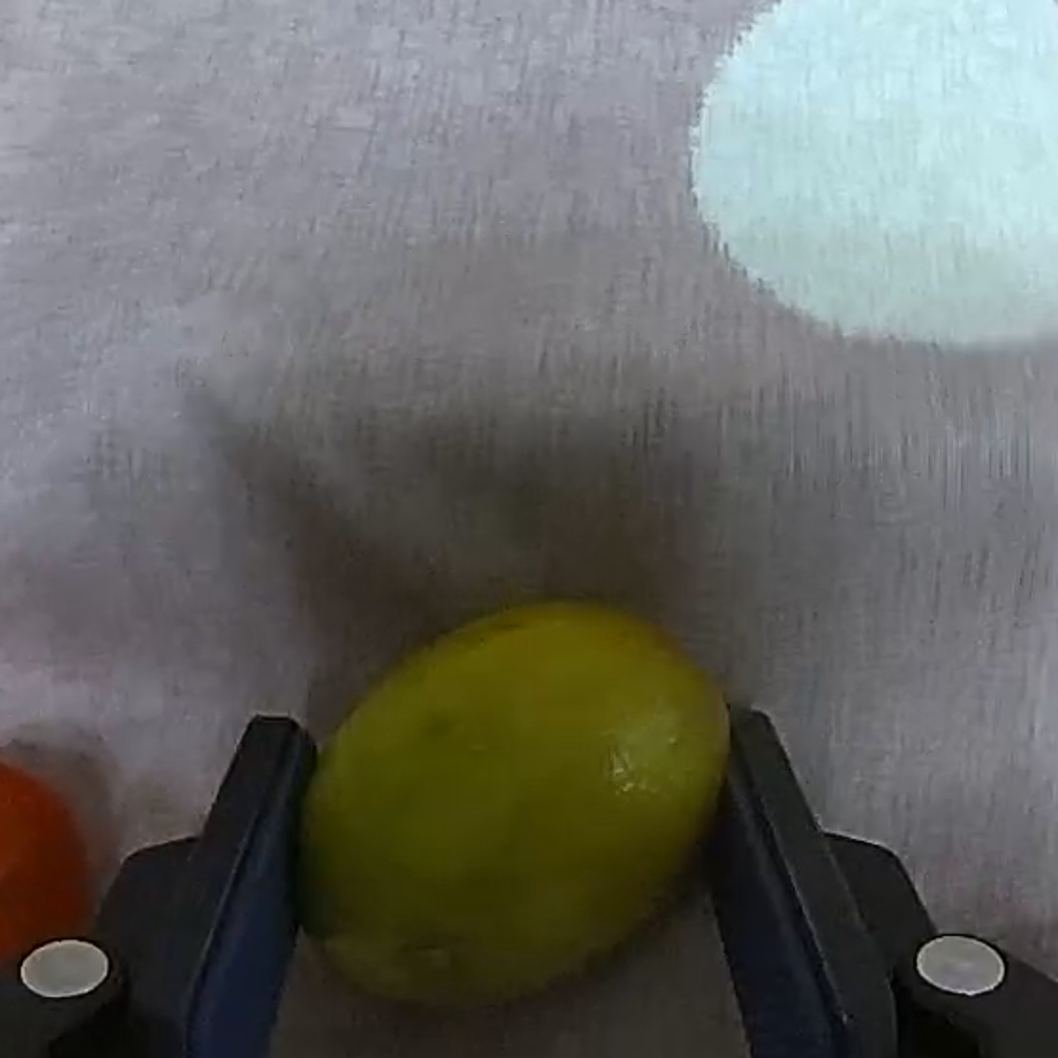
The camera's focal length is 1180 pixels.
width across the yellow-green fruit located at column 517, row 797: 45 mm
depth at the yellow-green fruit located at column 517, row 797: 100 mm
